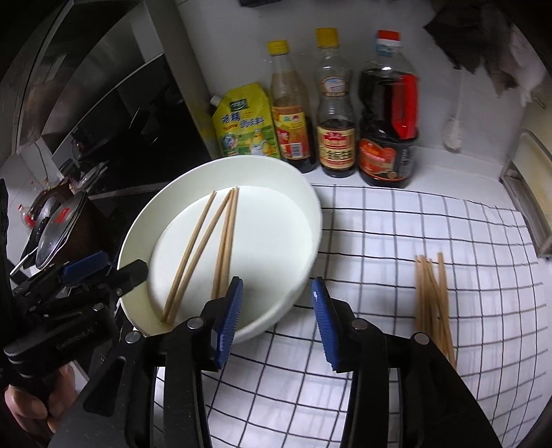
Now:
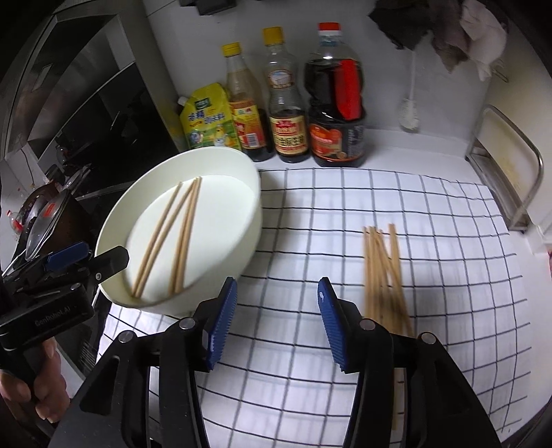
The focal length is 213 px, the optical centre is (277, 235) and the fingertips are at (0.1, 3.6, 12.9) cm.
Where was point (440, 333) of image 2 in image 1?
[476, 362]
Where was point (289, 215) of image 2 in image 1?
[339, 238]
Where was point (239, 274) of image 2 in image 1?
[291, 302]
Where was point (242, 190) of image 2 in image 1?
[286, 205]
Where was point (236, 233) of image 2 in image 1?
[282, 253]
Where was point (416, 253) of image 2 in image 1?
[461, 283]
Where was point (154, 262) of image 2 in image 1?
[188, 281]
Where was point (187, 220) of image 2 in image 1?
[227, 234]
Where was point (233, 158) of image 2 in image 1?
[277, 170]
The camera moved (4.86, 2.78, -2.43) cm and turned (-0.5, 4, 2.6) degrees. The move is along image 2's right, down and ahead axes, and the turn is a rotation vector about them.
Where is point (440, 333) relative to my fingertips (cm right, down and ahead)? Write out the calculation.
In image 1: (476, 362)
Lens distortion: too large to triangulate
Estimated depth ~ 17.6 cm
Right of the camera ~ 19.4 cm
Down from the camera ~ 11.7 cm
Offset = (right, down, depth) - fingertips = (19.4, 11.7, 17.6) - (0.1, 3.6, 12.9) = (19.3, 8.1, 4.7) cm
Is that point where the fingertips would close? no
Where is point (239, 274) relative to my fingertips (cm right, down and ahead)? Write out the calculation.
In image 1: (291, 302)
Lens distortion: small
Corrected for the turn = (291, 302) rotated by (0.5, -4, -2.6) degrees = (279, 299)
Shift in x = 279 - 239 = 40 px
Pixels from centre = 279 - 277 = 2 px
Depth = (focal length * move right - pixels from centre * move ahead) / shift = (213 * 4.86 - 2 * (-2.43)) / 40 = (1035.18 - (-4.86)) / 40 = 1040.04 / 40 = 26.0 cm
Right of the camera ~ -4.7 cm
Down from the camera ~ 4.9 cm
Offset = (right, down, depth) - fingertips = (-4.7, 4.9, 26.0) - (0.1, 3.6, 12.9) = (-4.8, 1.3, 13.1) cm
Is that point where the fingertips would close? no
